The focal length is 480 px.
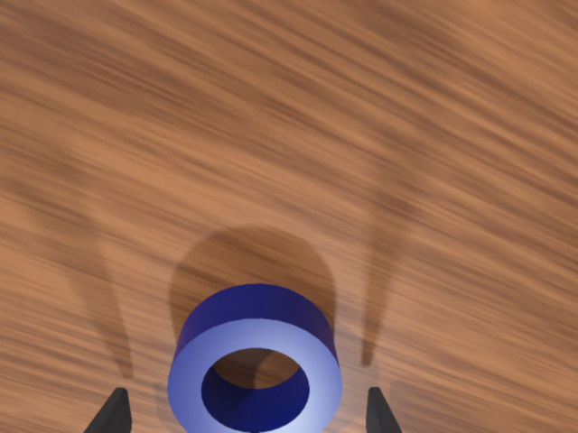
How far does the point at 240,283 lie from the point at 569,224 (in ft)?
0.336

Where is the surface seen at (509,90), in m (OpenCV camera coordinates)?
(0.060, -0.034, 0.129)

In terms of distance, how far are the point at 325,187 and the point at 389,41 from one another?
0.042 m

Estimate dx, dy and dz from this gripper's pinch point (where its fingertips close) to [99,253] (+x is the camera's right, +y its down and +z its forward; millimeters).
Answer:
(-44, -49, -10)

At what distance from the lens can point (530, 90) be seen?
0.425ft

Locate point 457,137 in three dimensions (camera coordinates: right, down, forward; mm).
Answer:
(47, -22, 133)

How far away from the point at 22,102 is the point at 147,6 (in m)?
0.042

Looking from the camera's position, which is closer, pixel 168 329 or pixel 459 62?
pixel 459 62

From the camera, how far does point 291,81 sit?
126mm

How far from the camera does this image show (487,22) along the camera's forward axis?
0.401 feet

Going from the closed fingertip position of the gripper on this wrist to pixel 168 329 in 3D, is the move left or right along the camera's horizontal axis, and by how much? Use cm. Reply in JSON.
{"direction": "left", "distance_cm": 2.6}

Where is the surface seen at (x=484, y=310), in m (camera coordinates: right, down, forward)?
(0.064, 0.031, 0.156)

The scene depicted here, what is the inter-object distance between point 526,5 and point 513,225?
0.061 m

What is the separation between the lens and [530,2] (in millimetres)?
121

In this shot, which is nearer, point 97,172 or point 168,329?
point 97,172

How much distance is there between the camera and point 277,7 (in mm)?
119

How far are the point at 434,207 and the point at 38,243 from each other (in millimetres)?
117

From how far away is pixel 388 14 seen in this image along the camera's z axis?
0.121 m

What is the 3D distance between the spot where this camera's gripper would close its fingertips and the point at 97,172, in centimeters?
8.5

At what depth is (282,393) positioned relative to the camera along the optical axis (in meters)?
0.159

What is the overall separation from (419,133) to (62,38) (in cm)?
9.6

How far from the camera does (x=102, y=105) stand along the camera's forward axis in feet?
0.412

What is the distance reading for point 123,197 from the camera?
136 millimetres
